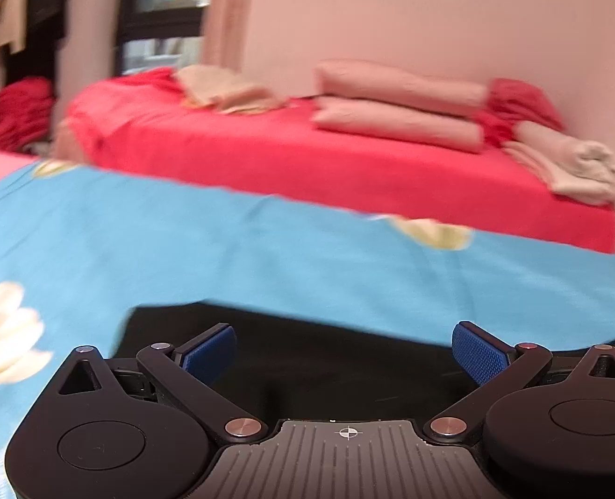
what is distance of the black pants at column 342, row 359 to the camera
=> 0.22 m
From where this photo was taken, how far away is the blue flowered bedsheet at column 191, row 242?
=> 0.33 m
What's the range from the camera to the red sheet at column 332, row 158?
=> 0.78 m
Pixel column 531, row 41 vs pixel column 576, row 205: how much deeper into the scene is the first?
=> 0.31 m
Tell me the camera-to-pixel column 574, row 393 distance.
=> 0.05 m
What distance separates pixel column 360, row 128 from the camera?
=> 0.85 m
